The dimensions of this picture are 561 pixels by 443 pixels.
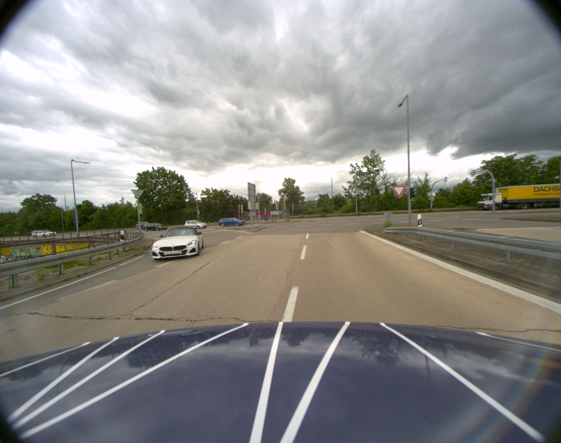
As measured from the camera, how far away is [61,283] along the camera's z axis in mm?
6023

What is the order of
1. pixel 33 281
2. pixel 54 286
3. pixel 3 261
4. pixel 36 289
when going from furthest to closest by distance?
pixel 3 261
pixel 33 281
pixel 54 286
pixel 36 289

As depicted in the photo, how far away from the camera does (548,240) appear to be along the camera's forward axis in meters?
8.70

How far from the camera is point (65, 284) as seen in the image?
592 cm

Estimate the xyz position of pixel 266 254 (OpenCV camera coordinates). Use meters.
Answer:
(-0.71, 1.44, 9.17)

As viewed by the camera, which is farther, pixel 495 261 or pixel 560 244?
pixel 560 244

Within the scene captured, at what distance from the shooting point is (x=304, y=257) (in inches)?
316

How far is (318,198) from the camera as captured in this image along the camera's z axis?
65491mm

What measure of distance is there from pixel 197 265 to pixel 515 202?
5202cm

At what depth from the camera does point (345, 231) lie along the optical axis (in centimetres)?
1639

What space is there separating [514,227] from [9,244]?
212 ft

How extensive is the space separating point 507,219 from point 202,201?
53.7 metres

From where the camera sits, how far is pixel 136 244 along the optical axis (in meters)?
12.3

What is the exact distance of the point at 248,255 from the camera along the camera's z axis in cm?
918

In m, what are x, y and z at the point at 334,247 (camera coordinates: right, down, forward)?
(2.64, 1.17, 9.84)

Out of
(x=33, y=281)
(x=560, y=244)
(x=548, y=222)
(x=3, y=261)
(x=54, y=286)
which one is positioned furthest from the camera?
(x=3, y=261)

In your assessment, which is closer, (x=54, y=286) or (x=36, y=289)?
(x=36, y=289)

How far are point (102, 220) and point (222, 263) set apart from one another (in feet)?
237

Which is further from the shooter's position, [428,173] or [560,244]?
[428,173]

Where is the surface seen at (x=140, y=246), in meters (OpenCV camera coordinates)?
(-10.17, 1.63, 14.17)

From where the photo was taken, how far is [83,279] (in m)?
6.53

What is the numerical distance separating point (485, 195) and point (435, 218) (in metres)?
21.6

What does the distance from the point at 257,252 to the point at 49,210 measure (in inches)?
3484
